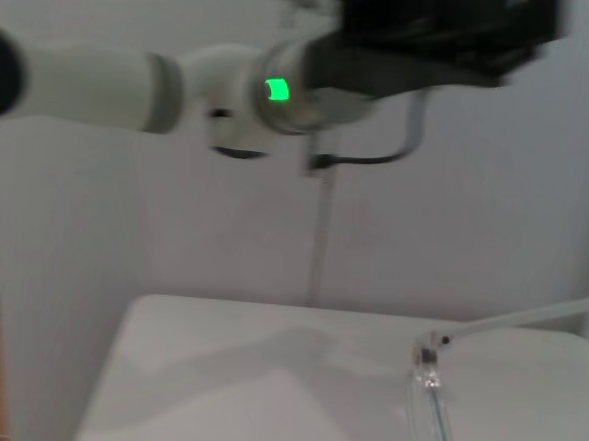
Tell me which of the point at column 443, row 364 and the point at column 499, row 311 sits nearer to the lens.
the point at column 443, row 364
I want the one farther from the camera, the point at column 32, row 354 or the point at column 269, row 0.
the point at column 32, row 354
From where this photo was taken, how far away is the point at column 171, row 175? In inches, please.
28.2 inches
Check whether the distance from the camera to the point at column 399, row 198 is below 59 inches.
yes
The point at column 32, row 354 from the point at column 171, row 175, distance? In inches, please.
12.1 inches
